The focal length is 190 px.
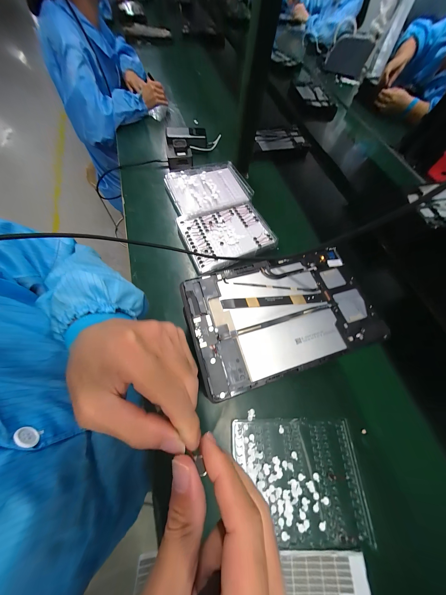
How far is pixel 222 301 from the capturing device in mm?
244

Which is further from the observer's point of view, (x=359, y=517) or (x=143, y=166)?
(x=143, y=166)

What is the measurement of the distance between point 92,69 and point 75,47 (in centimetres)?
6.0

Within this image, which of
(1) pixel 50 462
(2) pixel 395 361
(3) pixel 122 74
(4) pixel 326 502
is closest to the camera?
(1) pixel 50 462

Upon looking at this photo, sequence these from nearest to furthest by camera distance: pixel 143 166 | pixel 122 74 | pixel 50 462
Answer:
pixel 50 462 → pixel 143 166 → pixel 122 74

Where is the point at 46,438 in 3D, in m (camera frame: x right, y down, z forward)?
(-0.166, 0.133, 0.178)

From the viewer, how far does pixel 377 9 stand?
1.276 metres

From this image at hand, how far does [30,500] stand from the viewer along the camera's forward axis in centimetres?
14.9

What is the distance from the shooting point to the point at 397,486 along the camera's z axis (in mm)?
415

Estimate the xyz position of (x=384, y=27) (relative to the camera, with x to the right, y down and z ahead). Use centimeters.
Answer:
(104.6, -174.9, 122.4)

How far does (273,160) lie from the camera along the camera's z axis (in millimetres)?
708

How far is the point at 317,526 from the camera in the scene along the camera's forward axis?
11.35 inches

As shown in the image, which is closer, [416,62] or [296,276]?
[296,276]

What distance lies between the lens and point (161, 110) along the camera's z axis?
78.1 centimetres

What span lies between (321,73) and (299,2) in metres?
1.025

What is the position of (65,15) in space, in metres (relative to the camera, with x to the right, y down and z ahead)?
(-0.479, -0.859, 0.575)

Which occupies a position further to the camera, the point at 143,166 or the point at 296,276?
the point at 143,166

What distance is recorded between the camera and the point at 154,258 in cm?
45.1

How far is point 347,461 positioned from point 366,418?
0.877ft

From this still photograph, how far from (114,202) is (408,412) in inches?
56.12

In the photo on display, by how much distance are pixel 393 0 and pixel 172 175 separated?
2.094 metres

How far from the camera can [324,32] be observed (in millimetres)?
1463

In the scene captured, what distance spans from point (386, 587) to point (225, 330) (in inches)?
21.37
